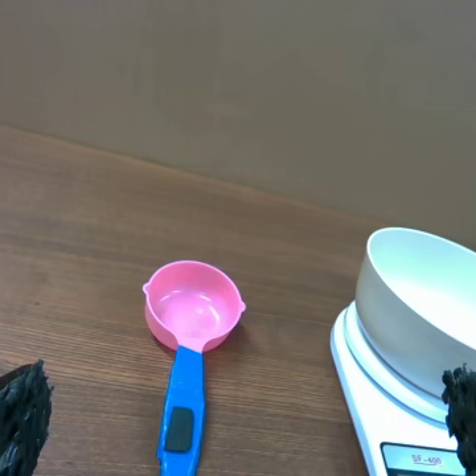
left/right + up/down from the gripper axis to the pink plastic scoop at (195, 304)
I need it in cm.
Left by 5.1cm / down by 12.7cm
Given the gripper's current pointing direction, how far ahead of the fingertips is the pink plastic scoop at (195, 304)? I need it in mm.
Roughly 216mm
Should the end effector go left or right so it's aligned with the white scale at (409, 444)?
Right
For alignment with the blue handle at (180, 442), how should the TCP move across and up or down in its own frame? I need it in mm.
Left by 45mm / down by 143mm
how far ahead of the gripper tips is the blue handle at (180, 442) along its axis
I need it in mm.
Roughly 100mm
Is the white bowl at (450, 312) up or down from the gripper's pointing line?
Down
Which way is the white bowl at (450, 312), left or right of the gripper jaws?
Right
